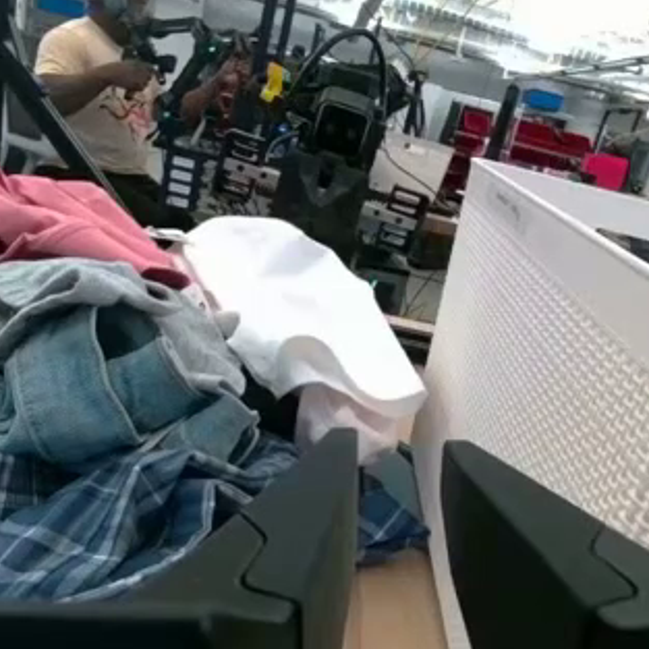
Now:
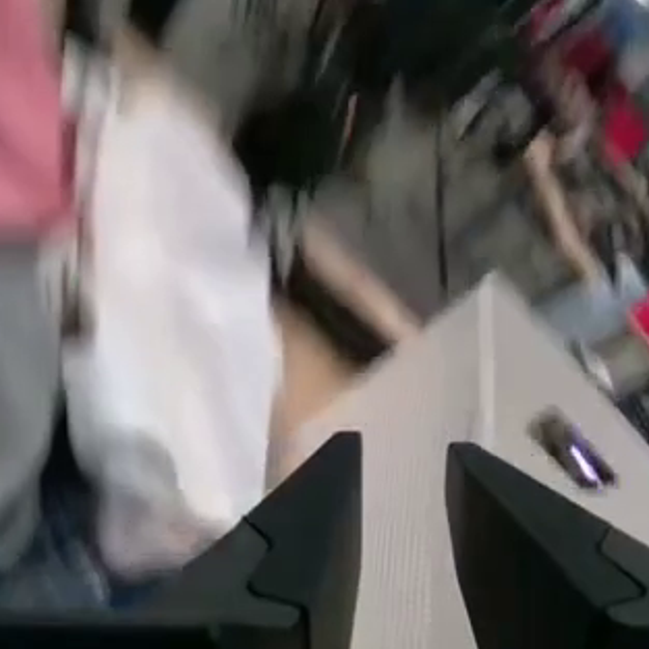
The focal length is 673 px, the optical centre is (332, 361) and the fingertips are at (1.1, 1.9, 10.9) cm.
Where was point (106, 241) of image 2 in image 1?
[212, 283]
